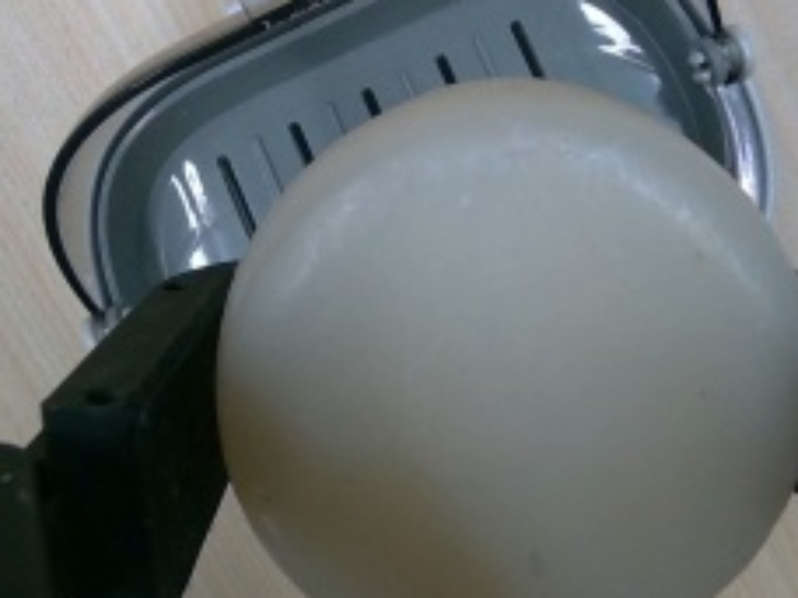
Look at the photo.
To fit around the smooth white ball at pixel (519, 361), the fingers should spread 6.3 cm.
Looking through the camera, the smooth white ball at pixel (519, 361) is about 7.4 cm away.
